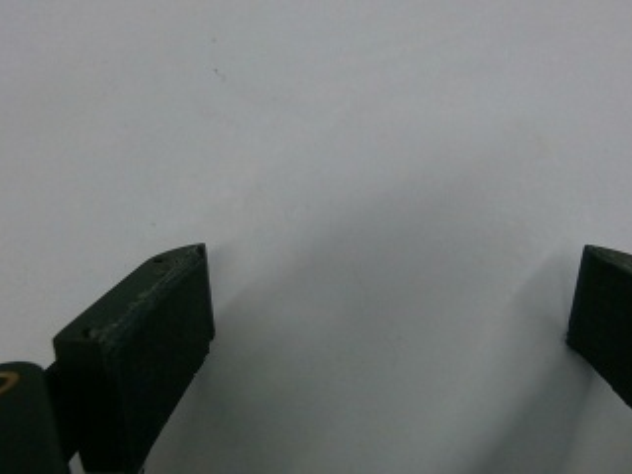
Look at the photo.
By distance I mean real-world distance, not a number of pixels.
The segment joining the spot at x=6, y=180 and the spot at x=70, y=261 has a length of 0.04 meters.
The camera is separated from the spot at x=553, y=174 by 0.12 meters.
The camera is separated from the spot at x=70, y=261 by 0.12 meters.
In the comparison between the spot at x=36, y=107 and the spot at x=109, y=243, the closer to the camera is the spot at x=109, y=243.
